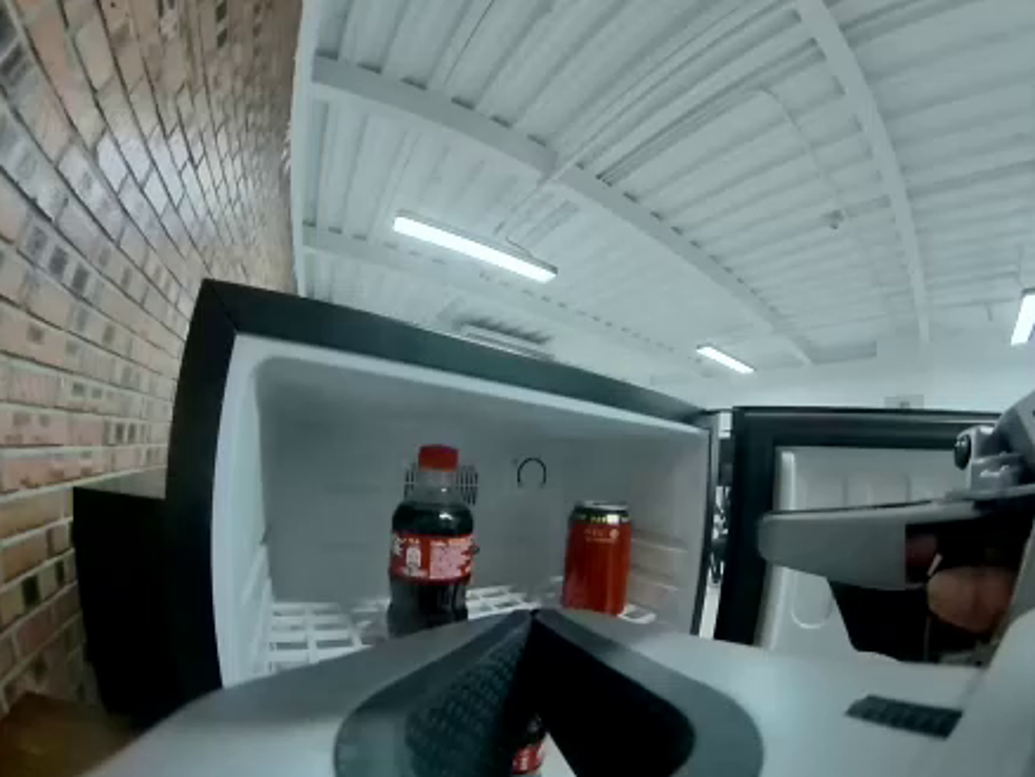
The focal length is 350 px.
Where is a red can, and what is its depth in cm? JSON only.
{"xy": [596, 558], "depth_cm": 32.2}
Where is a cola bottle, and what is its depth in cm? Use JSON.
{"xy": [428, 549], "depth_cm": 22.7}
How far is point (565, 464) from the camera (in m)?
0.47
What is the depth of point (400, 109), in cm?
122.9
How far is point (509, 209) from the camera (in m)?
2.11
